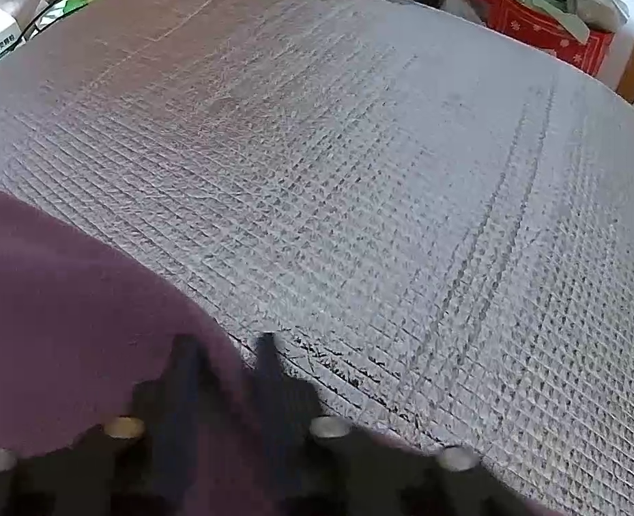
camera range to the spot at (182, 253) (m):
0.14
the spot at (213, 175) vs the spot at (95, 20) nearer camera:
spot at (213, 175)
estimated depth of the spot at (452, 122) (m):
0.19
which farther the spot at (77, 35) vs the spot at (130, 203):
spot at (77, 35)
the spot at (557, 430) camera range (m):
0.12
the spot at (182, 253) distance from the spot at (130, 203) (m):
0.04
